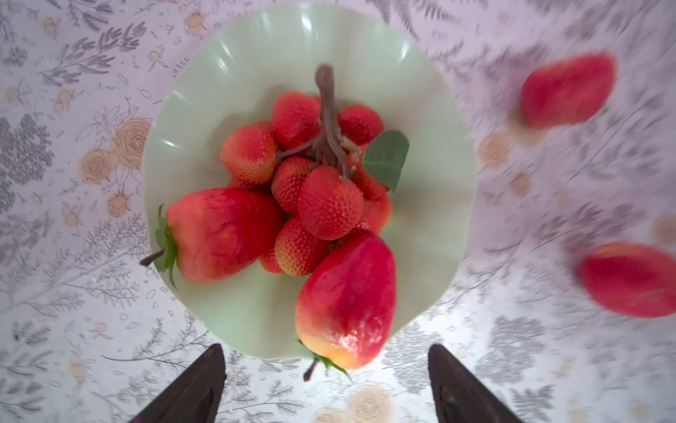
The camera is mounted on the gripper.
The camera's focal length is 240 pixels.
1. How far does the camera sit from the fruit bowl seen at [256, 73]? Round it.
7 inches.
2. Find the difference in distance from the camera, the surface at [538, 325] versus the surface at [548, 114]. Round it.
1 inch.
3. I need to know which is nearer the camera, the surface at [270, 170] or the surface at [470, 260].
The surface at [270, 170].
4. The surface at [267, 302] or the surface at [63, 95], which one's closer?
The surface at [267, 302].
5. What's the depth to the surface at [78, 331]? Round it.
9 inches.
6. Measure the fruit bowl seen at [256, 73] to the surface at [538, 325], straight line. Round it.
12 inches.
